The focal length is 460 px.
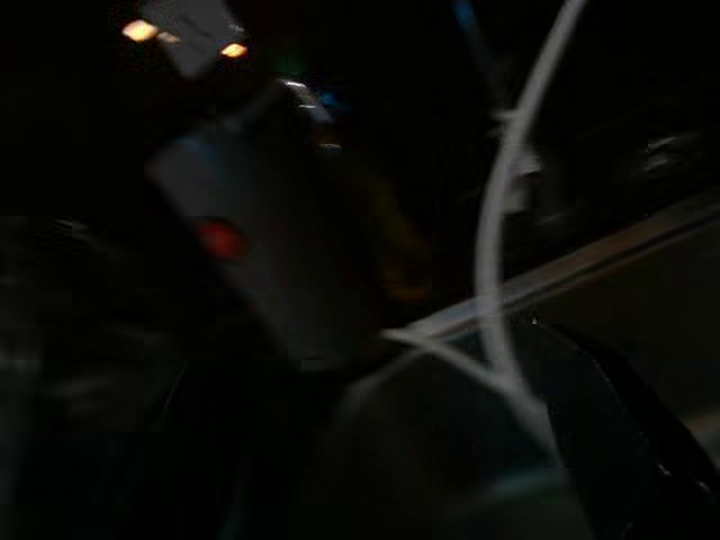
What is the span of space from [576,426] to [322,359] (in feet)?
1.202

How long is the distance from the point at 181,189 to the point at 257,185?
66 millimetres

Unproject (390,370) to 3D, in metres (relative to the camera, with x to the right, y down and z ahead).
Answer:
(0.035, 0.109, 0.450)

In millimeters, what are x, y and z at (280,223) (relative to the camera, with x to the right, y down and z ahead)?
(-65, -33, 390)

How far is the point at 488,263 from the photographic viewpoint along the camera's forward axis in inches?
12.33

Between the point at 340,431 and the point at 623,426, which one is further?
the point at 340,431

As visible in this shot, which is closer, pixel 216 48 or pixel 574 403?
pixel 574 403

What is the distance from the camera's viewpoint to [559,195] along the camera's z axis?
44.3 centimetres

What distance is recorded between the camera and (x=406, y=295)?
0.478 meters

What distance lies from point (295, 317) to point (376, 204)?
0.443 ft

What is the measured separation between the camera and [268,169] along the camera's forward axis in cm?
37.6

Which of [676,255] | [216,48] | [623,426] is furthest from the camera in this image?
[216,48]

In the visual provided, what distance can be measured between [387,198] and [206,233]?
0.175 meters

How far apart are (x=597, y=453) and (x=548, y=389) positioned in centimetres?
2.0

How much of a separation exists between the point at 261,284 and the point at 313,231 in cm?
6.7

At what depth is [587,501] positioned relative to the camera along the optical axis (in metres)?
0.077

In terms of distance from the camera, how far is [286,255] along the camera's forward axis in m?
0.398

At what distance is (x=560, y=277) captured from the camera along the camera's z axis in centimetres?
41.5

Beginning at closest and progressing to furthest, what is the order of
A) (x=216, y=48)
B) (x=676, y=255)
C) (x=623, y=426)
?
(x=623, y=426) → (x=676, y=255) → (x=216, y=48)

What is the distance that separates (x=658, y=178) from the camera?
41.4cm

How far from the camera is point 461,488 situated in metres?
0.460

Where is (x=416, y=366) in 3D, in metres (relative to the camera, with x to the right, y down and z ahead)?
(0.060, 0.103, 0.445)
